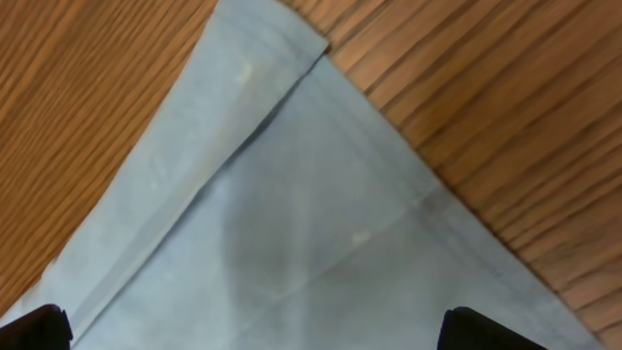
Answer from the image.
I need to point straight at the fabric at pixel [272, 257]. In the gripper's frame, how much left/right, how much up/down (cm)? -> right: 0.8 centimeters, down: 3.1 centimeters
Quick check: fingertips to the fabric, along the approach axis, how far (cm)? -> 7.3 centimeters
